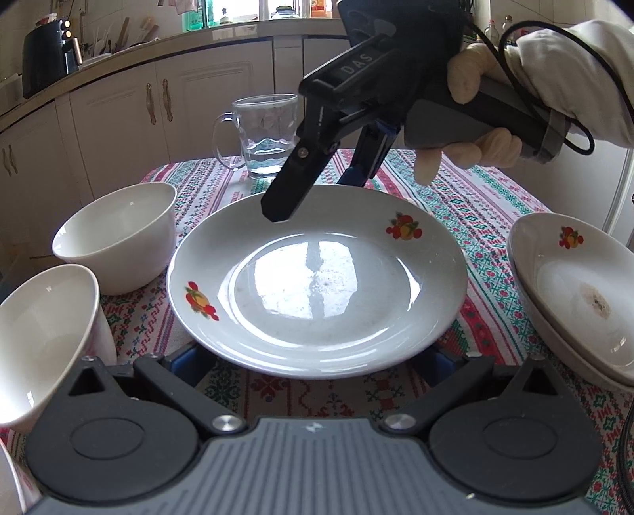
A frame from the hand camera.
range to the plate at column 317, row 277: 18.9cm
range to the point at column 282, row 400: 13.5cm
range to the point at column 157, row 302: 18.8cm
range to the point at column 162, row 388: 7.1cm
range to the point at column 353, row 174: 23.8cm
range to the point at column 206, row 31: 59.6cm
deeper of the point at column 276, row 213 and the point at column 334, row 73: the point at column 276, row 213
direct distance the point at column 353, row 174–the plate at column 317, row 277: 10.3cm
